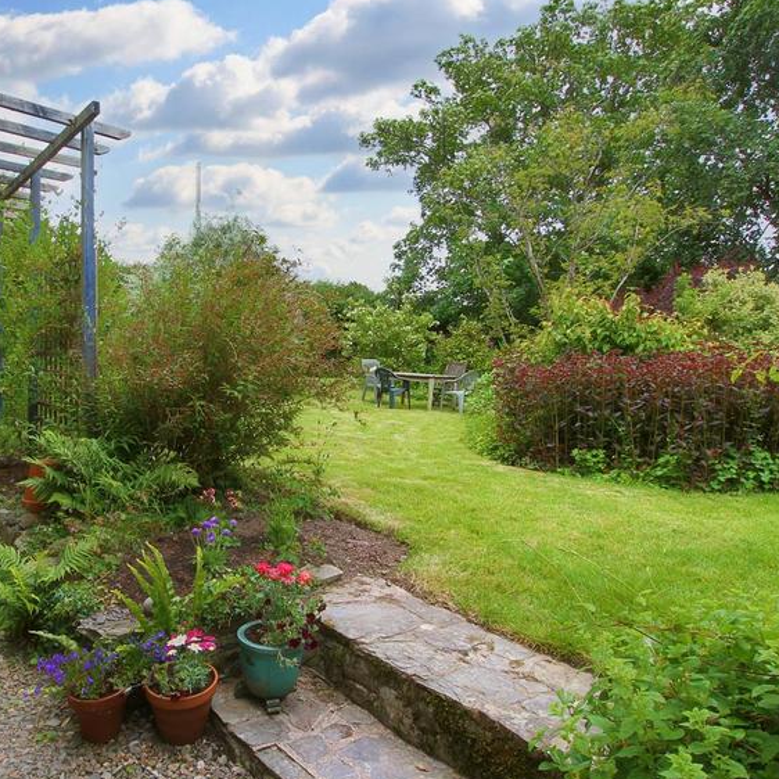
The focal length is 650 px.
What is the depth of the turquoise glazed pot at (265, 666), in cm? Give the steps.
Edge pixels: (260, 621), (260, 700)
Physical span ≈ 30.1 cm
Span in pixels = 700 - 621 = 79 px
Distance = focal length * physical span / span in pixels = 650 * 30.1 / 79 = 247.7 cm
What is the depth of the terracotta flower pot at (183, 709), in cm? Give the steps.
Edge pixels: (143, 689), (218, 688)
Physical span ≈ 27.5 cm
Span in pixels = sqrt((218 - 143)^2 + (689 - 688)^2) = 75 px
Distance = focal length * physical span / span in pixels = 650 * 27.5 / 75 = 238.3 cm
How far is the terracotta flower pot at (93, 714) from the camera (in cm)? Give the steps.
Edge pixels: (66, 704), (126, 704)
Physical span ≈ 22.0 cm
Span in pixels = 126 - 66 = 60 px
Distance = focal length * physical span / span in pixels = 650 * 22.0 / 60 = 238.3 cm
